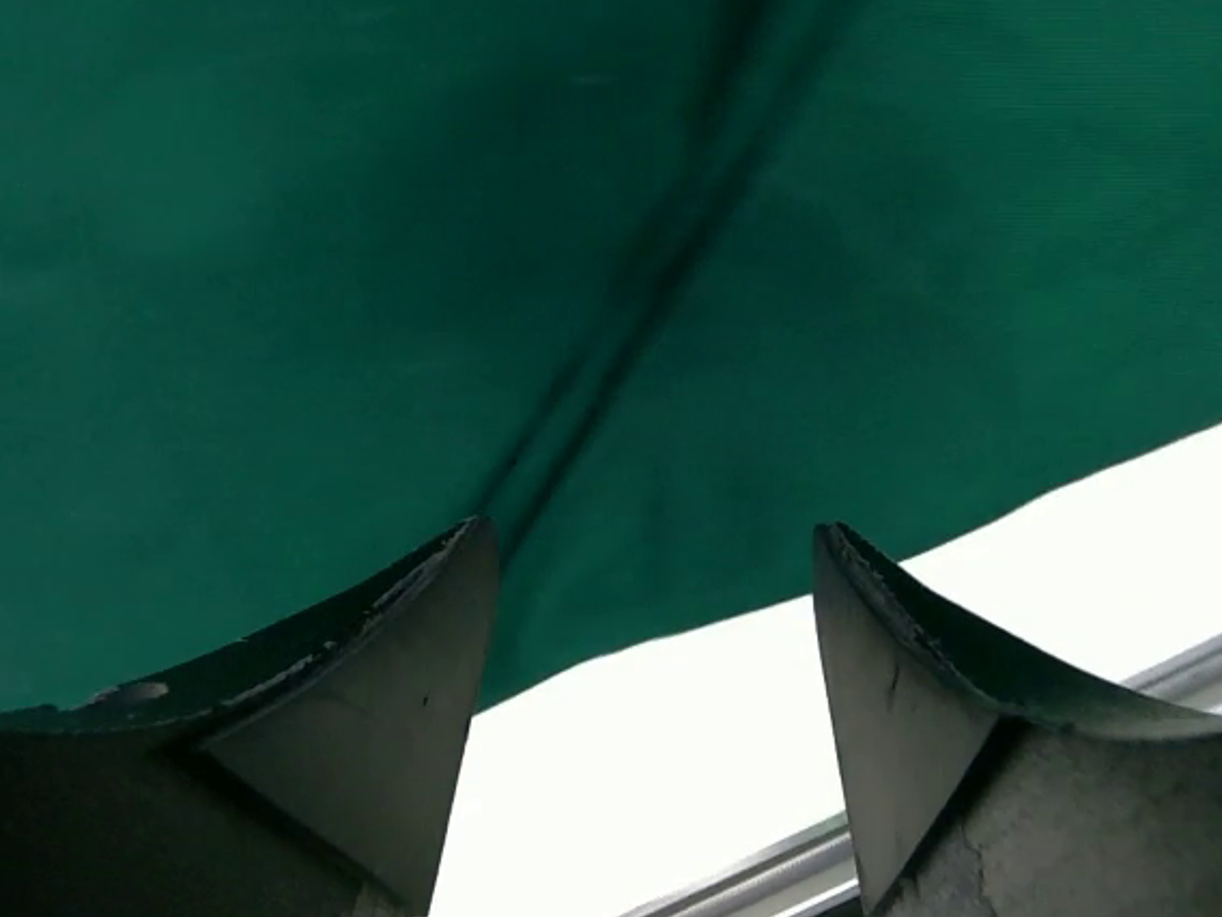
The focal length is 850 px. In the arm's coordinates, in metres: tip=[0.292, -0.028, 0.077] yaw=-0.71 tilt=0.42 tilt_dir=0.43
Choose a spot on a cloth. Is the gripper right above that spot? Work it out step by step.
Cloth: pixel (648, 280)
Spot straight below the gripper: (619, 387)
Error right in the image ≈ 0.007 m
Error up in the image ≈ 0.026 m
Image right, in the arm's axes = (cos(yaw), sin(yaw)) = (cos(-0.71), sin(-0.71)) = (0.758, -0.652)
Image up, in the arm's axes = (-sin(yaw), cos(yaw)) = (0.652, 0.758)
Move = error right * image right + error up * image up = 0.007 * (0.758, -0.652) + 0.026 * (0.652, 0.758) = (0.022, 0.015) m
New position = tip + move = (0.292, -0.028) + (0.022, 0.015) = (0.314, -0.013) m
Length of the move = sqrt(0.022^2 + 0.015^2) = 0.027 m
Lined up (within 0.02 m)? 0.027 >= 0.02, so no
